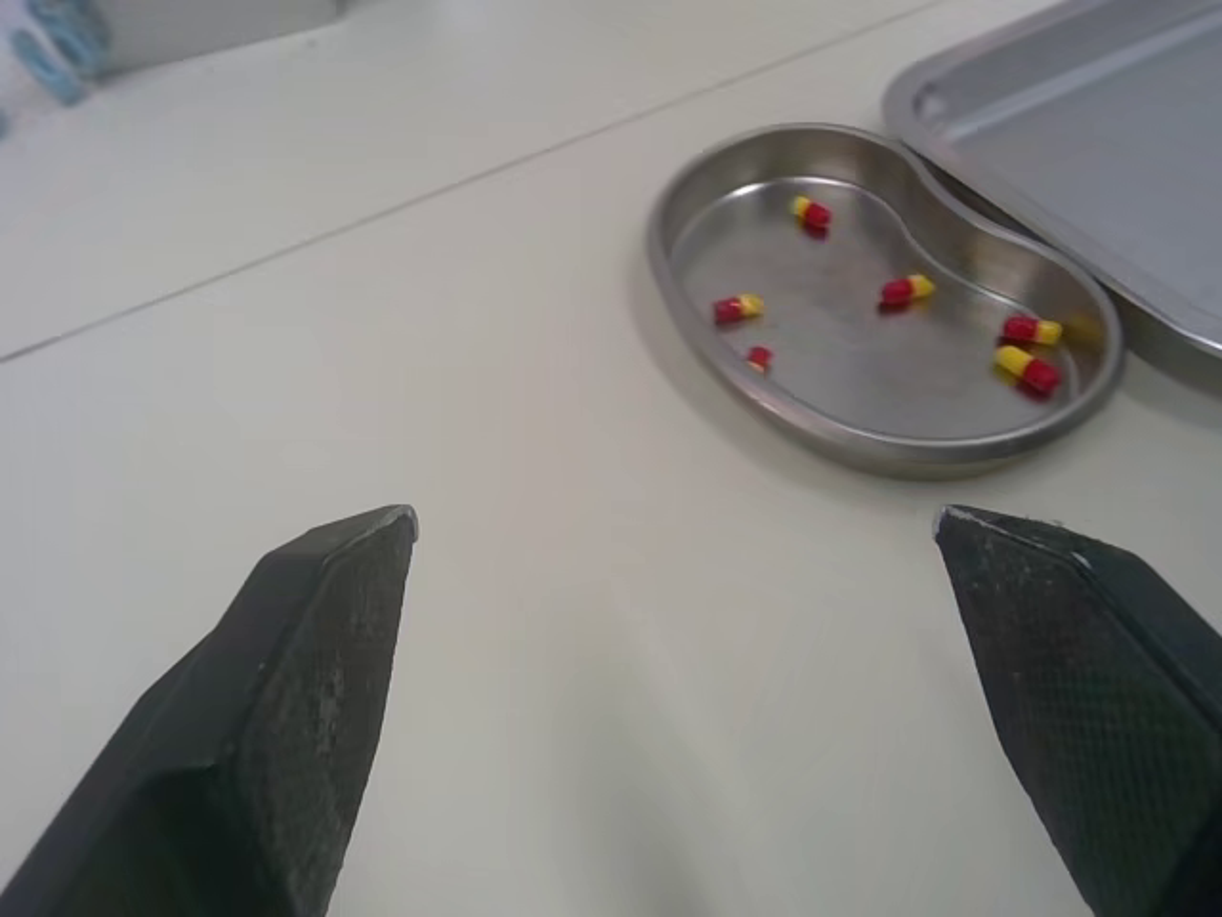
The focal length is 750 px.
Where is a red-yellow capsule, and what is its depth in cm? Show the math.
Pixel: (1037, 373)
Edge pixels: (998, 348), (1056, 386)
Apparent size = √((1056 - 998)² + (386 - 348)²) = 69 px
Physical size ≈ 2.1 cm
Depth = focal length · physical size / apparent size = 750 · 2.1 / 69 = 22.8 cm
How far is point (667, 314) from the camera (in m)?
0.272
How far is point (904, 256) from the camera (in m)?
0.277
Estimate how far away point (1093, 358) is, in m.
0.226
